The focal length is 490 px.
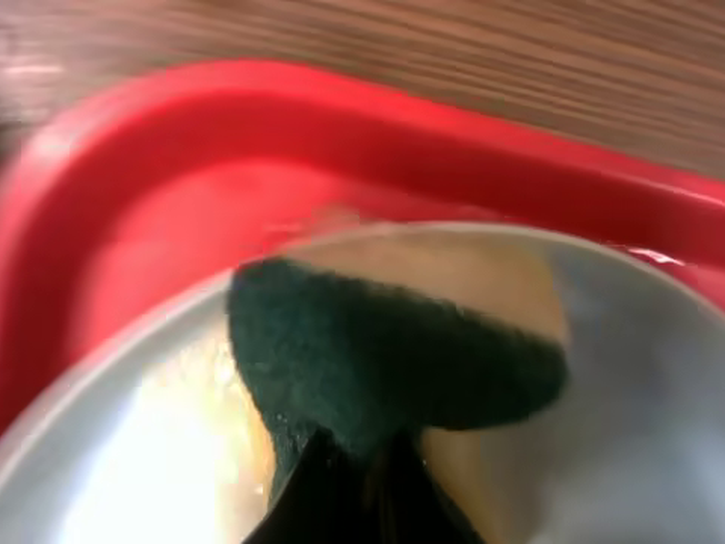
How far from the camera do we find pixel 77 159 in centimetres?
8.5

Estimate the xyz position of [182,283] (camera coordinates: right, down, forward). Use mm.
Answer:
(-36, 2, 97)

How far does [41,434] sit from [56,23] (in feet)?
0.259

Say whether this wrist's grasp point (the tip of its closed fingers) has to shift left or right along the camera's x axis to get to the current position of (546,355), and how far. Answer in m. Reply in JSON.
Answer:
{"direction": "right", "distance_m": 0.041}

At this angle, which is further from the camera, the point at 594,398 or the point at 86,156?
the point at 594,398

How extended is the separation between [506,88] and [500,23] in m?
0.013

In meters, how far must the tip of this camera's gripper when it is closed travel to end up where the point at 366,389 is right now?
0.013

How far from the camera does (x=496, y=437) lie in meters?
0.109

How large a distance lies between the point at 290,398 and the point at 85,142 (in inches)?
2.29

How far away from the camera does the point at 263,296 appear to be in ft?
0.304

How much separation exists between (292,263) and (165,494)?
0.188 feet

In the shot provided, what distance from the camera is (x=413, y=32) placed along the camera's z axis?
100 millimetres

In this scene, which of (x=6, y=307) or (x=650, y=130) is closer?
(x=6, y=307)

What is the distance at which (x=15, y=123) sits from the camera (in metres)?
0.090

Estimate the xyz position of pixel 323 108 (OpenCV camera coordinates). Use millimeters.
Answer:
(-7, -29, 87)

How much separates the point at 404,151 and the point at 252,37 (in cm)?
3.7

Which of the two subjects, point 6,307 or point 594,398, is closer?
point 6,307

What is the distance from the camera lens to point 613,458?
4.56 inches

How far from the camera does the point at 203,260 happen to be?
0.319 feet

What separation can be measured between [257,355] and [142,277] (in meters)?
0.028

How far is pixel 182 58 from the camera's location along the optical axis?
0.094 metres

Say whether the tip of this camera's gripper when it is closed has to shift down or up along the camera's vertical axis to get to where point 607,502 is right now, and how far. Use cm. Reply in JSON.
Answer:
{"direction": "down", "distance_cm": 2.2}

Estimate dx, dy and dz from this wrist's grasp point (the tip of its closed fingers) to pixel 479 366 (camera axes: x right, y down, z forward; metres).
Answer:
(0.025, -0.015, 0.004)

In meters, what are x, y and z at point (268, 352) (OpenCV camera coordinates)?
(-0.018, 0.015, 0.092)

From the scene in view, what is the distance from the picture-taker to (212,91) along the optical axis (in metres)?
0.084
